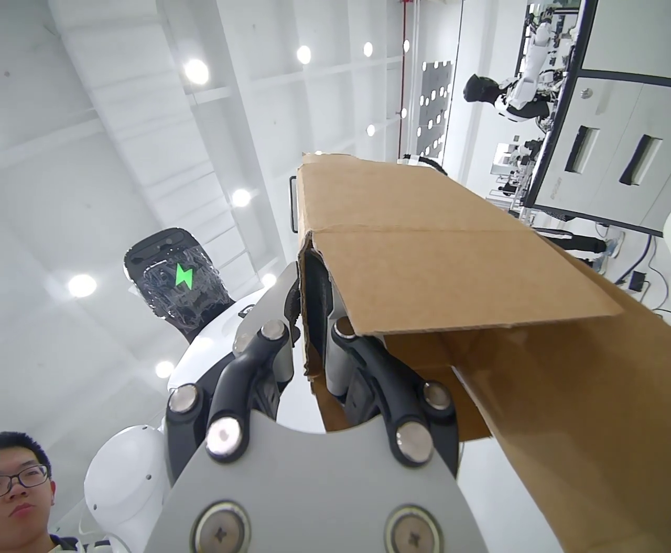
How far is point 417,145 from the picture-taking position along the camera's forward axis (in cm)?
752.6

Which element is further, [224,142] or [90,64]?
[224,142]

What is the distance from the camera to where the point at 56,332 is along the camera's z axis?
320.0 centimetres

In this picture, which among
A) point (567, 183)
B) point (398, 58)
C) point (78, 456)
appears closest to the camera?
point (567, 183)

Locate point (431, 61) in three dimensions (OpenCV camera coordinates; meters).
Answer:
(2.851, -5.447, 6.216)

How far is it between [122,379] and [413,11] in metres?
9.874

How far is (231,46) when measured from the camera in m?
3.924

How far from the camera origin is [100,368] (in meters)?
3.607

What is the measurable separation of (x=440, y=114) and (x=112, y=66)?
7400 mm

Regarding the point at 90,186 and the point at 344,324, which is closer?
the point at 344,324

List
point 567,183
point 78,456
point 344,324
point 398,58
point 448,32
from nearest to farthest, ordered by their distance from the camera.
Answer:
point 344,324 → point 567,183 → point 78,456 → point 448,32 → point 398,58

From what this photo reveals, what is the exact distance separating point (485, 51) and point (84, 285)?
8.938 metres

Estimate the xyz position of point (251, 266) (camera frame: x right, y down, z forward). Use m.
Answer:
(-1.359, -0.048, 4.765)

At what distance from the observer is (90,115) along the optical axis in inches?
118.64

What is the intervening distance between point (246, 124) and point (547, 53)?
159.22 inches

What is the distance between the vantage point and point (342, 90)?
5.617 meters

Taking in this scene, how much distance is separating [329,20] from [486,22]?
3.451 m

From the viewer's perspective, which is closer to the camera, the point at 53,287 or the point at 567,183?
the point at 567,183

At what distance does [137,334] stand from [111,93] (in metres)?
3.383

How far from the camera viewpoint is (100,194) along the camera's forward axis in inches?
128.10

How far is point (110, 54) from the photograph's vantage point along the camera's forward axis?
2.900m

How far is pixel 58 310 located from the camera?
125.15 inches

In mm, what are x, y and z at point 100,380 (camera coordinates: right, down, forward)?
(-3324, 1672, 3635)
